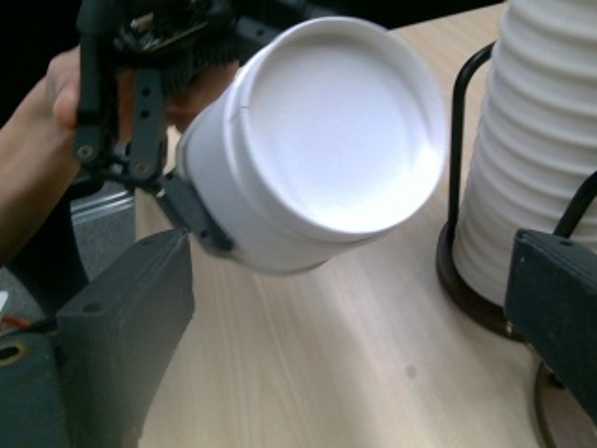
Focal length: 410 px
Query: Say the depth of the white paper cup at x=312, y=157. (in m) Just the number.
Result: 0.108
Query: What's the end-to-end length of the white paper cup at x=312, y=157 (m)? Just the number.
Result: 0.085
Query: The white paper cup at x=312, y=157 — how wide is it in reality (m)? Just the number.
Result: 0.054
